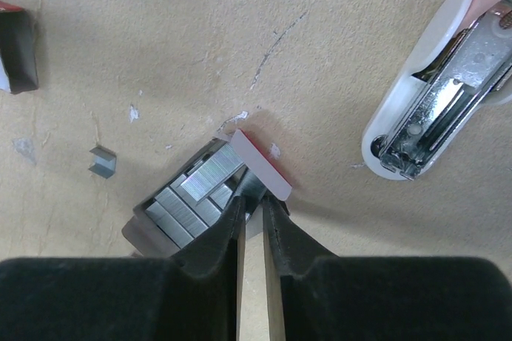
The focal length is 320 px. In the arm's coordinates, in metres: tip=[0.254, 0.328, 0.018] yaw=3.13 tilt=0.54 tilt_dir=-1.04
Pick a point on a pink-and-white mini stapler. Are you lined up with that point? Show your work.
Pink-and-white mini stapler: at (490, 43)
Where the gripper would land: (258, 194)
Offset right in the picture ≈ 0.073 m
Offset up in the picture ≈ 0.071 m
Picture right, in the arm's axes = (cos(yaw), sin(yaw)) = (cos(3.13), sin(3.13)) = (-1.000, 0.012)
Picture up, in the arm's axes = (-sin(yaw), cos(yaw)) = (-0.012, -1.000)
Move = offset right × picture right + offset up × picture up = 0.073 × (-1.000, 0.012) + 0.071 × (-0.012, -1.000) = (-0.074, -0.070) m
Goal = tip + move = (0.254, 0.328) + (-0.074, -0.070) = (0.180, 0.258) m
Distance to move = √((-0.074)² + (-0.070)²) = 0.102 m
Lined up (within 0.02 m)? 0.102 ≥ 0.02, so no
